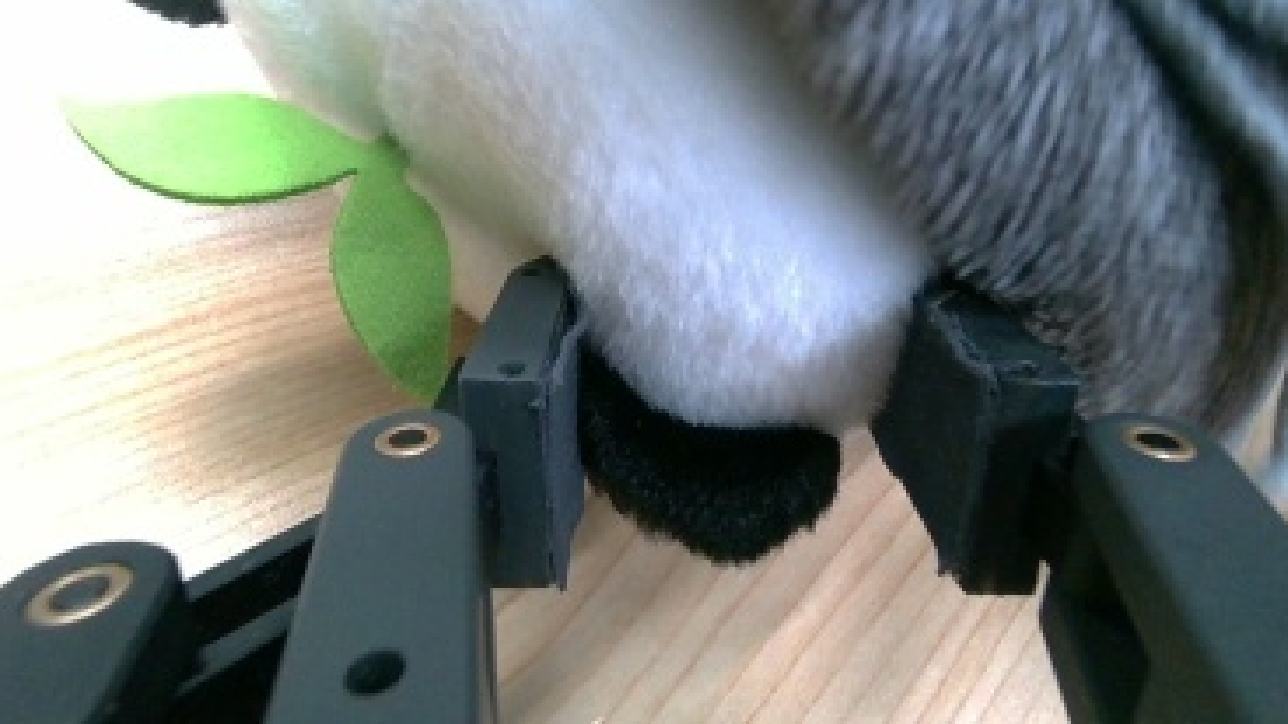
<question>Suppose a bug flipped the camera feed horizontally. Would the plump black-and-white plush panda then show up to the right or left of the green felt leaf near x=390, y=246?
[A] right [B] left</question>
<answer>B</answer>
<question>Suppose a toy car drives from the green felt leaf straight to the photo's right side. Does it have to cross the middle of the photo?
[A] no [B] yes</question>
<answer>B</answer>
